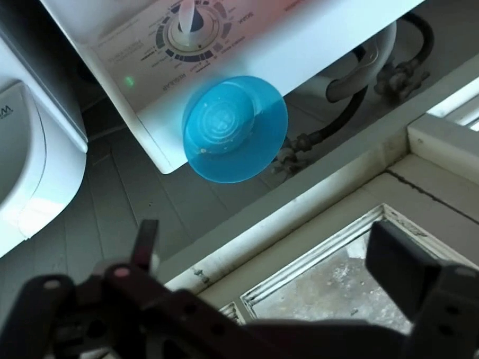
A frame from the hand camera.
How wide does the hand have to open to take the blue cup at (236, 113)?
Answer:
About 4.7 in, judging by the image.
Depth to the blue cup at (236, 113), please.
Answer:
About 17.6 in from the camera.
